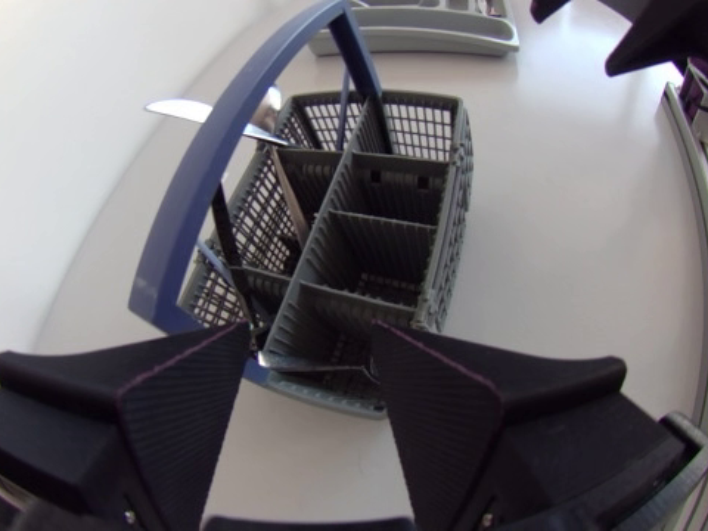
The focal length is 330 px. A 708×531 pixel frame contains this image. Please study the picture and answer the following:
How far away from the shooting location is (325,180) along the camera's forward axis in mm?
251

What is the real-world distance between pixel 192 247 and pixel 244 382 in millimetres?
228

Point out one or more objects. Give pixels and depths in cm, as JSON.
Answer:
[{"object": "grey moulded plastic organizer tray", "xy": [419, 31], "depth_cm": 38.3}]

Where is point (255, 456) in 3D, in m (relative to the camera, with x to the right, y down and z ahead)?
(-0.081, 0.173, 0.255)

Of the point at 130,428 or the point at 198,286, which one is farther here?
the point at 198,286

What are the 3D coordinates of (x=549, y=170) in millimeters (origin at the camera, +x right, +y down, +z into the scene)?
(211, -95, 303)

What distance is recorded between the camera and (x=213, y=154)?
0.329ft

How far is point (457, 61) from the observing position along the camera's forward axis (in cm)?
40.5

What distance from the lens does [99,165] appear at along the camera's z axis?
1.497 feet

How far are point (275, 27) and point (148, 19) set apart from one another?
290 millimetres

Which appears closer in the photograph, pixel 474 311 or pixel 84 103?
pixel 474 311

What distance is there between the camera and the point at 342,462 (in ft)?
0.788

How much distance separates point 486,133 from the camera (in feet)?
1.120

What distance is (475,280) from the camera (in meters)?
0.280

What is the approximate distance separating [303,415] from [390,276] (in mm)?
138

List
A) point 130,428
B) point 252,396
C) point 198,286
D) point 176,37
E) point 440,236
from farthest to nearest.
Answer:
1. point 176,37
2. point 252,396
3. point 198,286
4. point 440,236
5. point 130,428

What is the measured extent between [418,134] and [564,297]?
189 mm

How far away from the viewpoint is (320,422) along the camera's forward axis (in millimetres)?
259
